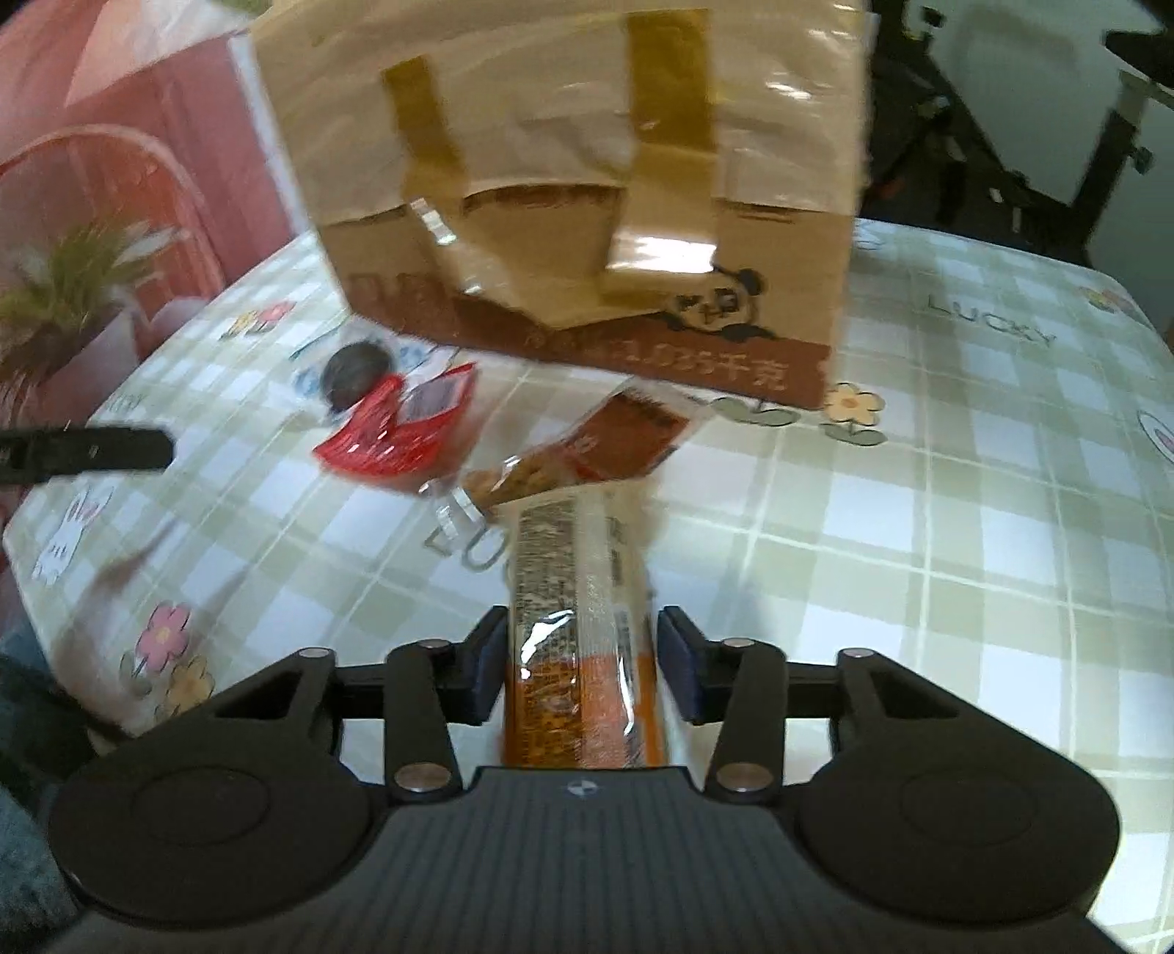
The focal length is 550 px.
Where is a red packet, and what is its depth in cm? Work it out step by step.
Location: (393, 435)
Edge pixels: (354, 475), (460, 365)
Size in pixels = √((460 − 354)² + (475 − 365)²) = 153 px
Actual size ≈ 7.4 cm
Depth = focal length × actual size / size in pixels = 550 × 7.4 / 153 = 26.6 cm
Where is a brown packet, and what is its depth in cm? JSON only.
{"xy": [642, 422], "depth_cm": 23.1}
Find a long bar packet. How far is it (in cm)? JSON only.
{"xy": [580, 684], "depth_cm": 11.4}
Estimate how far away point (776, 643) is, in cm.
15.8
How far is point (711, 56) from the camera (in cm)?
12.9
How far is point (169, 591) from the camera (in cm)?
21.5
